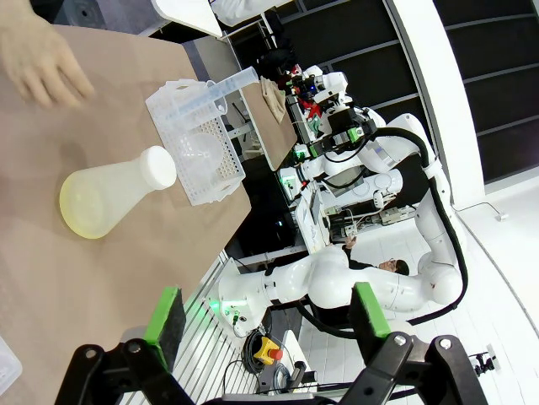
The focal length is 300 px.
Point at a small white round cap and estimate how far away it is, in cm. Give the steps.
Pixel: (157, 166)
Edges: (148, 148), (167, 187)
Size in pixels = √((167 − 148)² + (187 − 148)²) = 43 px
Physical size ≈ 5.0 cm
Distance from the camera = focal length × physical size / size in pixels = 300 × 5.0 / 43 = 34.9 cm
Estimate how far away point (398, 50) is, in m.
3.970
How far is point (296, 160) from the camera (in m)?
2.435
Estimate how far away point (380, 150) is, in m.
0.714
